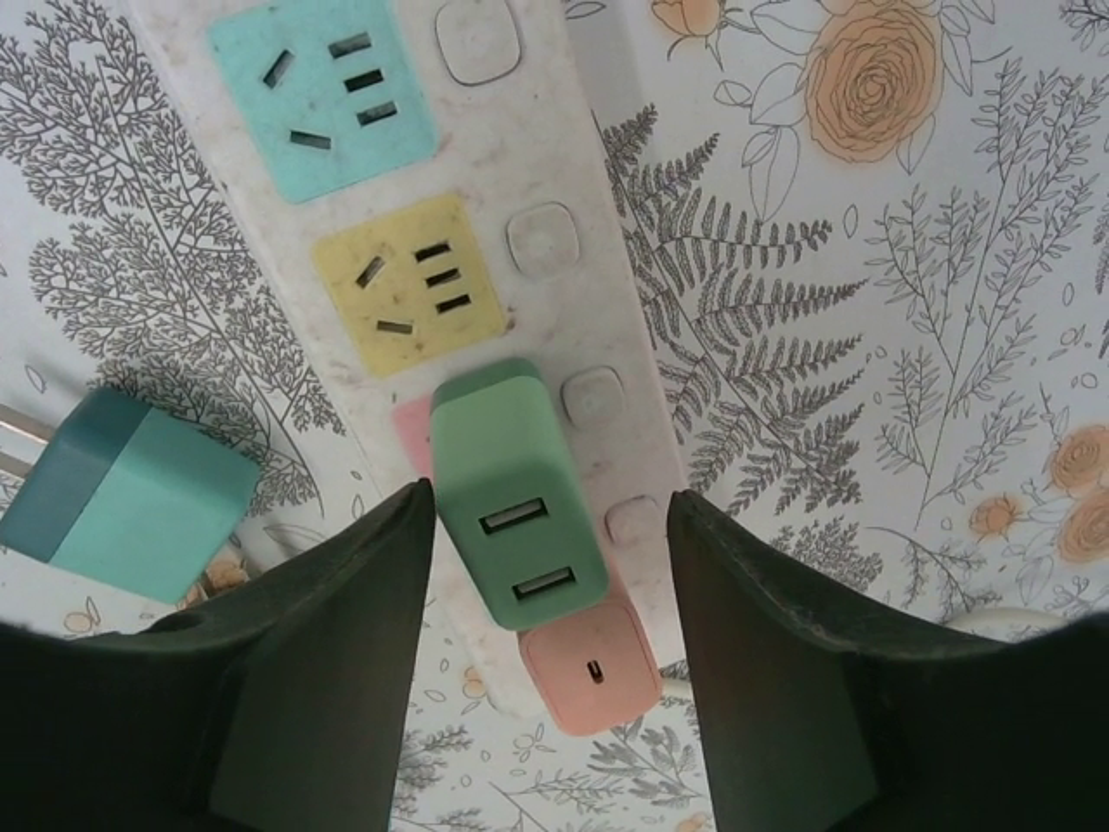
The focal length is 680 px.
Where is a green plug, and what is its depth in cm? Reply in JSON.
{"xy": [515, 503], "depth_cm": 12.5}
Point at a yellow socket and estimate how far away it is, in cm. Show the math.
Pixel: (408, 286)
Edge pixels: (340, 315), (482, 258)
Size in pixels = sqrt((482 - 340)^2 + (315 - 258)^2) = 153 px
Physical size: about 3.4 cm
Depth = focal length * physical size / size in pixels = 680 * 3.4 / 153 = 15.1 cm
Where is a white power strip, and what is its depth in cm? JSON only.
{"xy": [477, 165], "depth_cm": 14.3}
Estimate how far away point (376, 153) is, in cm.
13.8
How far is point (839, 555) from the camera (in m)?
0.256
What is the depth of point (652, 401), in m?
0.176
